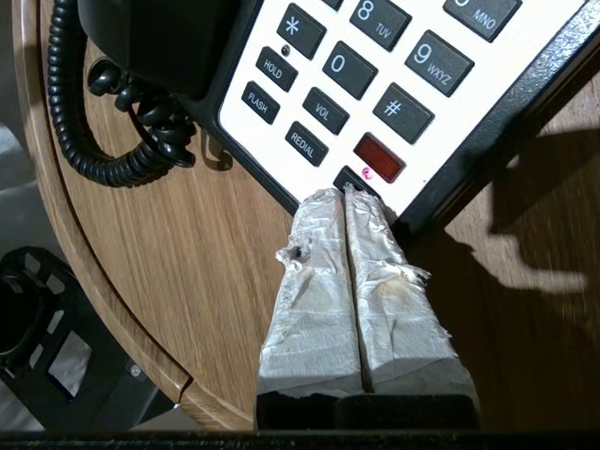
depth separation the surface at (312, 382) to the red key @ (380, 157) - 4 cm
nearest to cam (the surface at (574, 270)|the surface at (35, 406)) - The surface at (574, 270)
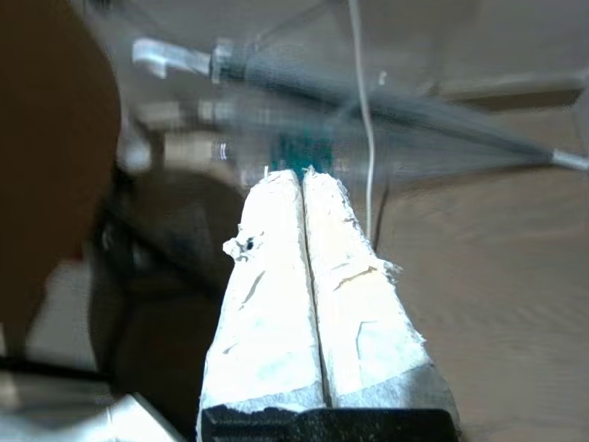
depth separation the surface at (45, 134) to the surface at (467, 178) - 50 cm
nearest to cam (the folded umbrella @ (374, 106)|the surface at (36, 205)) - The surface at (36, 205)
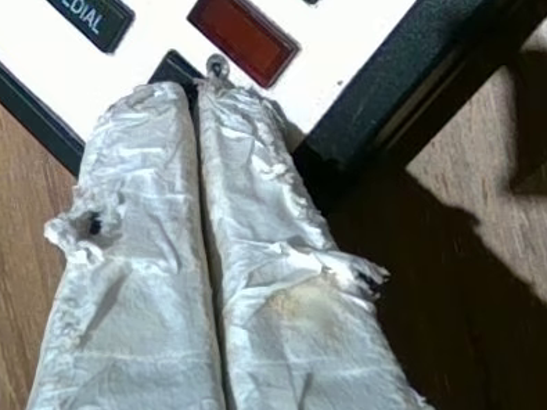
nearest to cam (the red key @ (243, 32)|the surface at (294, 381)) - The surface at (294, 381)
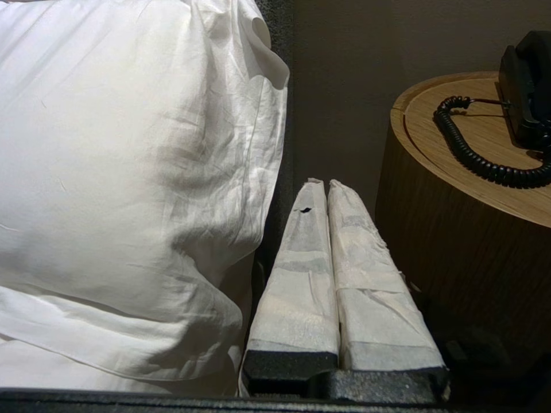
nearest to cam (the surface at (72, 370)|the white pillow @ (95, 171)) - The surface at (72, 370)
